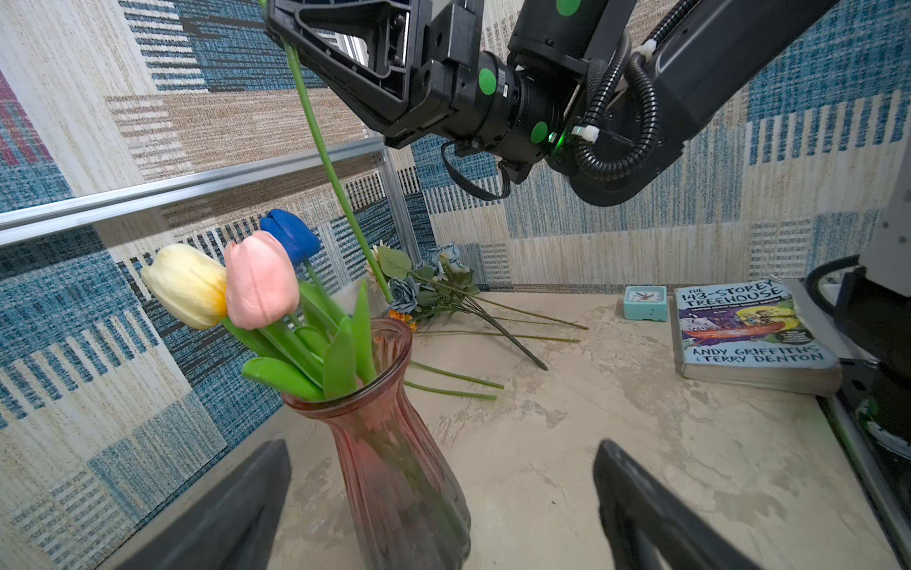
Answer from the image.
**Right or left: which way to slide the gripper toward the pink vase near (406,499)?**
left

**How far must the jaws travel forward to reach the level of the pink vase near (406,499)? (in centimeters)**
approximately 8.6 cm

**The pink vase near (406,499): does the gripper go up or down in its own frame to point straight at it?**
down

